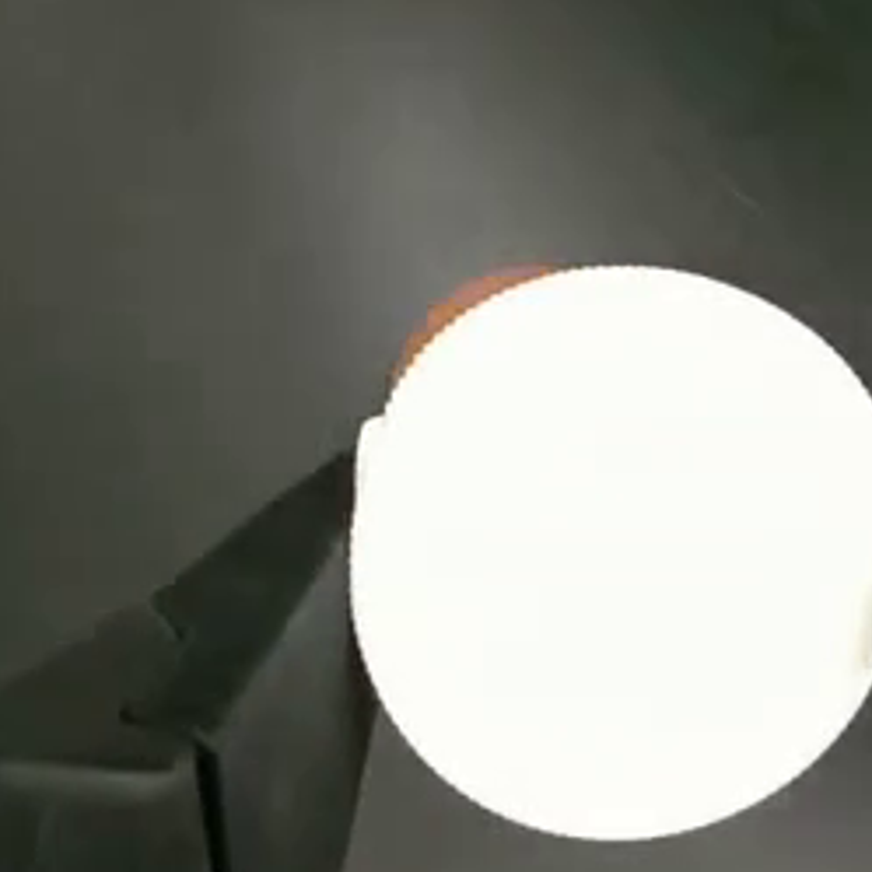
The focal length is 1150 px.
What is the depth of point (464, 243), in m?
0.211
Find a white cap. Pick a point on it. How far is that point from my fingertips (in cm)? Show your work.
Where the fingertips would meet: at (641, 509), depth ≈ 10.9 cm
White cap: at (628, 523), depth ≈ 8.6 cm
Ahead = object depth − fingertip depth = 8.6 − 10.9 = -2.3 cm
Right of the fingertips ≈ -0.3 cm
Down from the fingertips ≈ -0.3 cm
Total distance = √(ahead² + right² + down²) = √((-2.3)² + (-0.3)² + (-0.3)²) = 2.3 cm
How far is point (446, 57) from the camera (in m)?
0.217
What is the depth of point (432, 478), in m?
0.086
